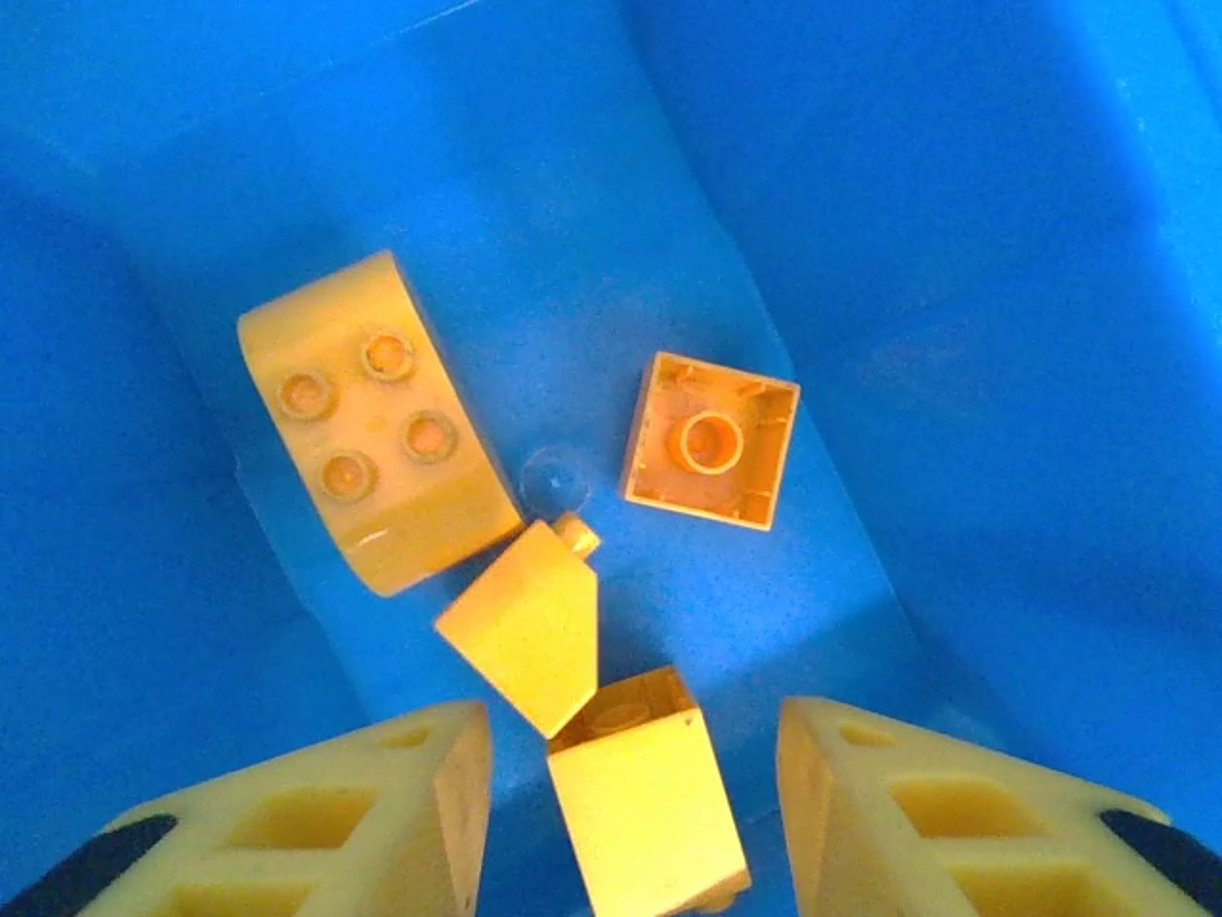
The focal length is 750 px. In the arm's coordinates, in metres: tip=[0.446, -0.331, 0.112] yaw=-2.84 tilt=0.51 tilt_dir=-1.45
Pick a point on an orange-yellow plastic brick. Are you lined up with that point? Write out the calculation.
Orange-yellow plastic brick: pixel (405, 486)
Going straight down, the gripper lands at: (603, 655)
Offset right in the image ≈ -0.036 m
Offset up in the image ≈ 0.033 m
Image right, in the arm's axes = (cos(yaw), sin(yaw)) = (cos(-2.84), sin(-2.84)) = (-0.955, -0.297)
Image up, in the arm's axes = (-sin(yaw), cos(yaw)) = (0.297, -0.955)
Move = offset right × image right + offset up × image up = -0.036 × (-0.955, -0.297) + 0.033 × (0.297, -0.955) = (0.044, -0.021) m
Goal = tip + move = (0.446, -0.331) + (0.044, -0.021) = (0.490, -0.352) m
Length of the move = √(0.044² + (-0.021)²) = 0.049 m
Lined up (within 0.02 m)? 0.049 ≥ 0.02, so no
